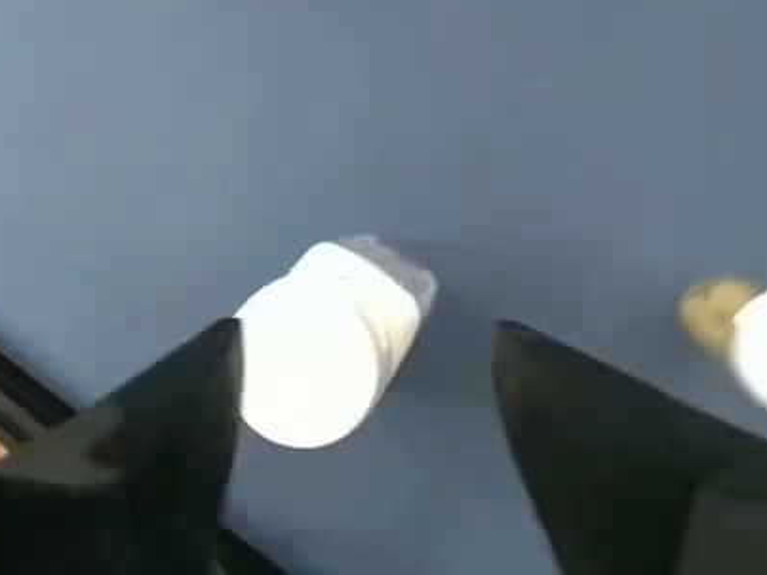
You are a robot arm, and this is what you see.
1. How far in the gripper's pointing direction does the white bottle seen at 332,320 lie beyond the fingertips? Don't use digits.
two centimetres
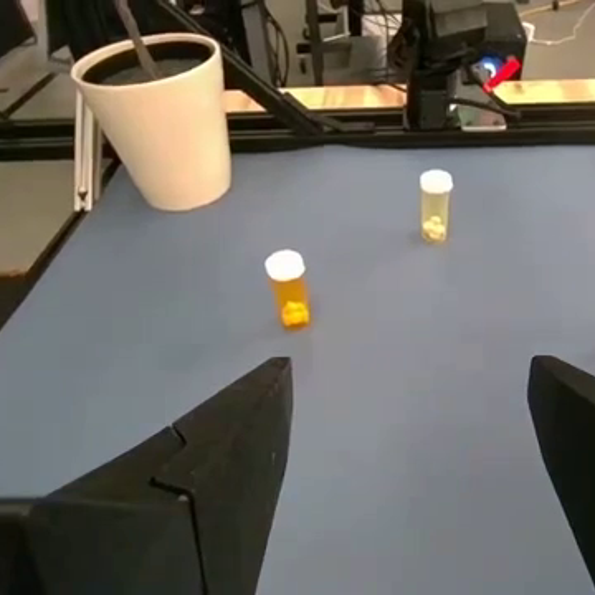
2. How far in the gripper's pointing direction does the white cap seen at 283,263 lie beyond the fingertips? Don't use digits.
twenty-eight centimetres
